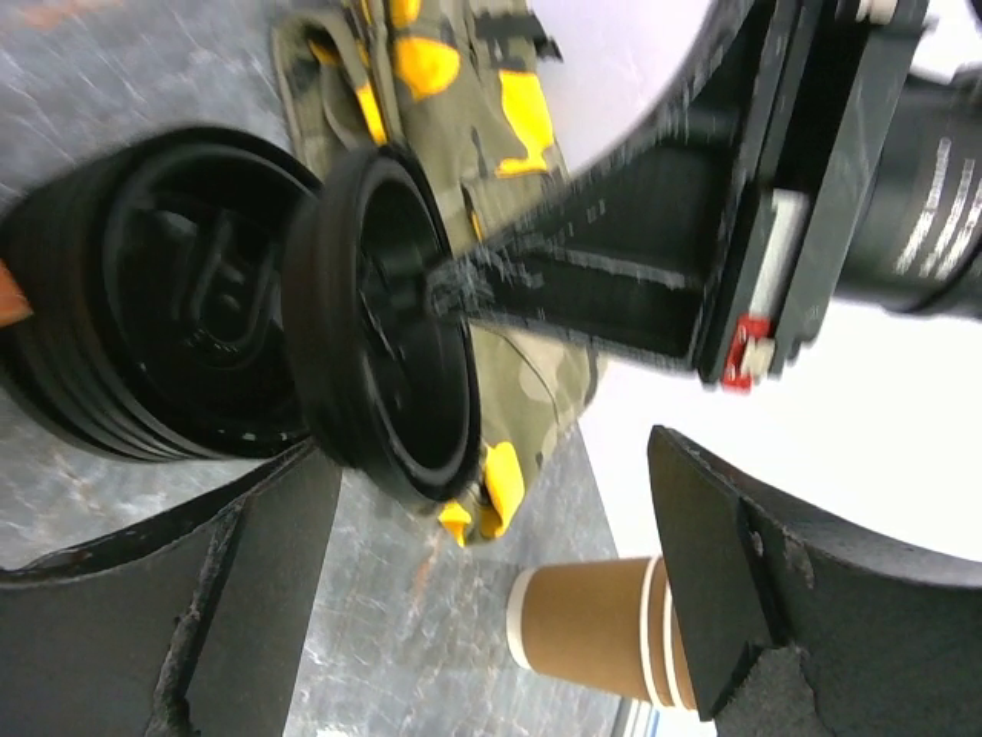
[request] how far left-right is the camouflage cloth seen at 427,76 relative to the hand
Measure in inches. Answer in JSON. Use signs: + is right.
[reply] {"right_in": -1.3}
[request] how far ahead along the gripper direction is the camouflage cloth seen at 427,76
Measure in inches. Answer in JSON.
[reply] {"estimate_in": 8.3}
